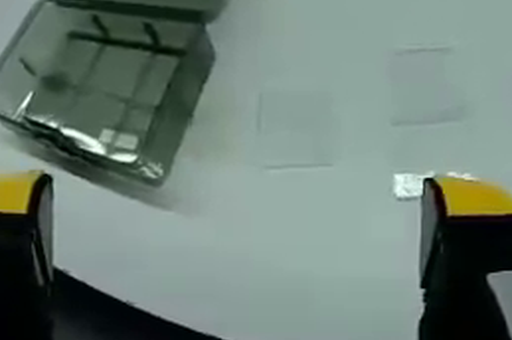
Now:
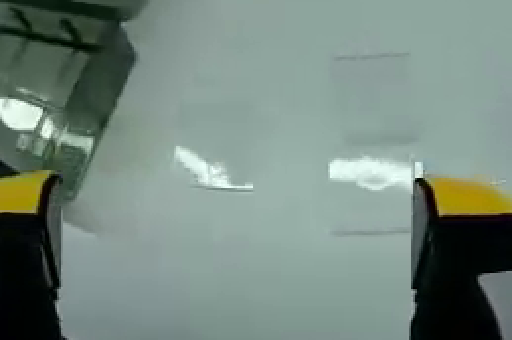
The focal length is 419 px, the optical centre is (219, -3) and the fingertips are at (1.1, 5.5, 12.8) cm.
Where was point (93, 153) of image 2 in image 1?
[181, 141]
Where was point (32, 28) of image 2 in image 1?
[110, 34]
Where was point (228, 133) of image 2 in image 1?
[304, 119]
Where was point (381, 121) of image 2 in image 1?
[432, 107]
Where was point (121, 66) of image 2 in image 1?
[203, 65]
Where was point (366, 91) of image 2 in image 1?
[418, 82]
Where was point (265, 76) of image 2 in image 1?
[333, 70]
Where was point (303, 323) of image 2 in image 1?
[376, 282]
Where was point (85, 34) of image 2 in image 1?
[166, 37]
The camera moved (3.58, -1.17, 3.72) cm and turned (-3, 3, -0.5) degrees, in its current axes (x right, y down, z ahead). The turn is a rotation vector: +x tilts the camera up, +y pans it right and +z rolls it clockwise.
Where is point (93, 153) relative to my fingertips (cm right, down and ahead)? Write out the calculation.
Same point in image 1: (181, 141)
Lens distortion: too large to triangulate
Estimated depth: about 23.7 cm
Right of the camera: about -7.7 cm
Down from the camera: about 9.6 cm
Offset = (right, down, depth) - fingertips = (-7.7, 9.6, 23.7) - (1.1, 5.5, 12.8) = (-8.8, 4.1, 10.9) cm
Between the fingers? no
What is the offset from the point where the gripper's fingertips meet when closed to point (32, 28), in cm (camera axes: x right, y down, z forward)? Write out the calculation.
Same point in image 1: (110, 34)
Lens distortion: too large to triangulate
Estimated depth: about 30.6 cm
Right of the camera: about -14.7 cm
Down from the camera: about 2.5 cm
Offset = (right, down, depth) - fingertips = (-14.7, 2.5, 30.6) - (1.1, 5.5, 12.8) = (-15.8, -3.0, 17.8) cm
Between the fingers? no
